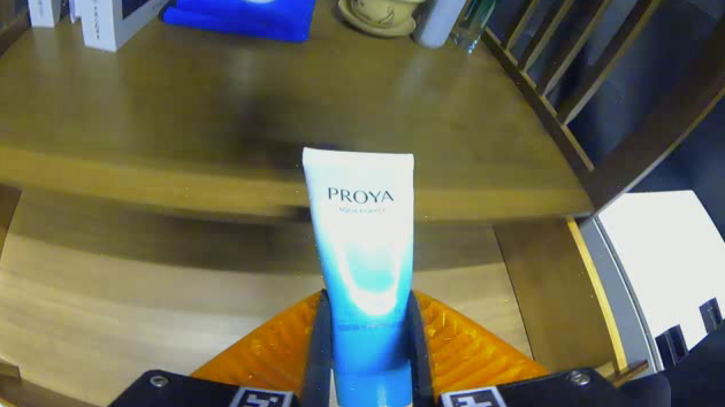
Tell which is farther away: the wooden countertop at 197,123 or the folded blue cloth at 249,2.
the folded blue cloth
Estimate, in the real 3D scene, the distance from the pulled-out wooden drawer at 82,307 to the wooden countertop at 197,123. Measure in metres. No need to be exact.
0.20 m
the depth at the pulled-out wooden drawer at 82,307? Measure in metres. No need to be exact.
0.23 m
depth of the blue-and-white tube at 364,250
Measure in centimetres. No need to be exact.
14 cm
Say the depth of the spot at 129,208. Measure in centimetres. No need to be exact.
18 cm
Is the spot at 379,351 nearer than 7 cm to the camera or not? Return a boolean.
false
